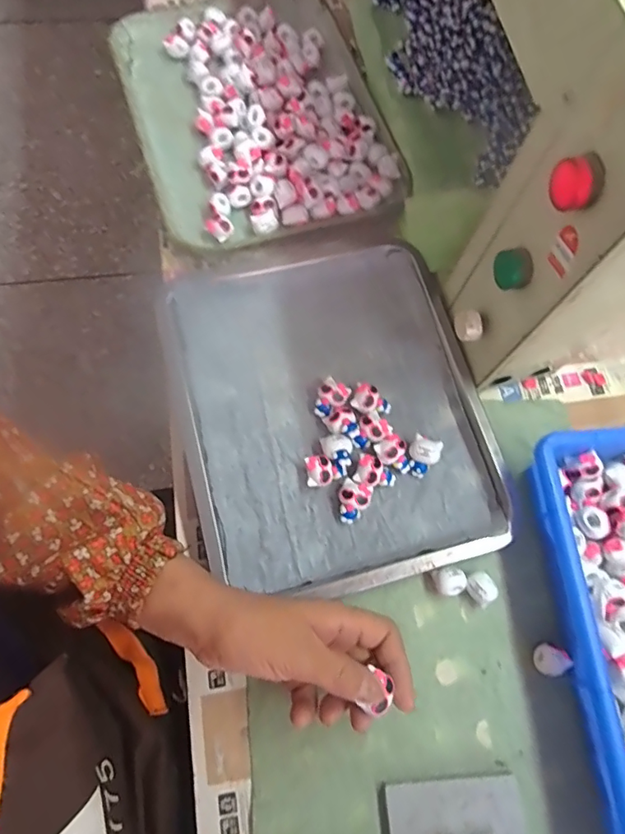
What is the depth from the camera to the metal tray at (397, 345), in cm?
44.9
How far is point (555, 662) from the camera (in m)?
0.39
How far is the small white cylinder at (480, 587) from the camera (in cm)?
41.0
